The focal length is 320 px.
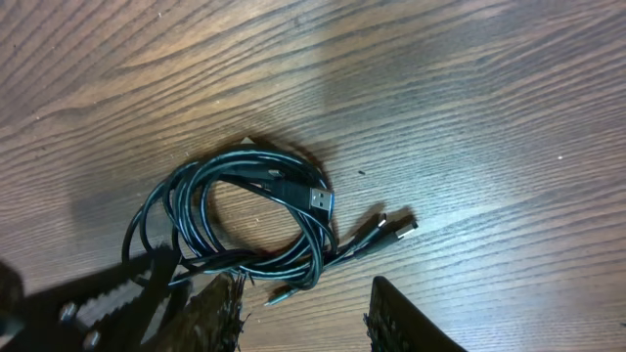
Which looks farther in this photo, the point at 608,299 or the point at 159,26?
the point at 608,299

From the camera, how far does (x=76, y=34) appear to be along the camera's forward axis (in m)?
0.192

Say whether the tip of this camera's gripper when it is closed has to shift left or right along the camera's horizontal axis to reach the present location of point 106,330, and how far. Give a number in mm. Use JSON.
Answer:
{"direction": "left", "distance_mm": 105}

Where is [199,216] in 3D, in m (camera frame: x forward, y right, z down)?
(0.249, -0.087, 0.033)

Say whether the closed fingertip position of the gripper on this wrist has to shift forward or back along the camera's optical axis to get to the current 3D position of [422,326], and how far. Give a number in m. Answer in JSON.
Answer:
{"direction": "back", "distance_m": 0.032}

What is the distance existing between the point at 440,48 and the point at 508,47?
3.2cm

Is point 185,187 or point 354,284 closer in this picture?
point 185,187

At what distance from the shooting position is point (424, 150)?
0.189 m

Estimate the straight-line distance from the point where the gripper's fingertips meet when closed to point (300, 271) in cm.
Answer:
15.4

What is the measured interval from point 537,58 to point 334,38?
101mm

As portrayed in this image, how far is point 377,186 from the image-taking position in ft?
0.681

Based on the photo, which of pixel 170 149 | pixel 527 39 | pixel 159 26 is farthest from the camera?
pixel 170 149

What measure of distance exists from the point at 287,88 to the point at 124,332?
0.155 meters

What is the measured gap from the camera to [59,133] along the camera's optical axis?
0.769 feet

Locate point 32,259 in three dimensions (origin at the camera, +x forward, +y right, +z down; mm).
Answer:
(326, -287, 89)

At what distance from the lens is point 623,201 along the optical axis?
0.183 m

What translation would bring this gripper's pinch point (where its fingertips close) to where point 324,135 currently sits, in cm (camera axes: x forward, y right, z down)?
(10.1, 0.9, -5.9)

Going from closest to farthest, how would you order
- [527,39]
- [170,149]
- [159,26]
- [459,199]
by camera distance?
[527,39] → [159,26] → [459,199] → [170,149]

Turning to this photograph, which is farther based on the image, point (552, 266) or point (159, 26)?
point (552, 266)

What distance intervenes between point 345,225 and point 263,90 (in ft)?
0.359

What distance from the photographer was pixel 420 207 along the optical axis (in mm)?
210

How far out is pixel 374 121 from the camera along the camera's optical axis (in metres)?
0.186

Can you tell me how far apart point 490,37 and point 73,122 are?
27.1 cm

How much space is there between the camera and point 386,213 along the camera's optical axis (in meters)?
0.217

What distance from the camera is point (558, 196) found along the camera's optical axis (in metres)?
0.188

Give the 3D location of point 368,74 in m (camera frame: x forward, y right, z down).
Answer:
(0.174, 0.032, -0.054)

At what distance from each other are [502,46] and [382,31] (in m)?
0.059
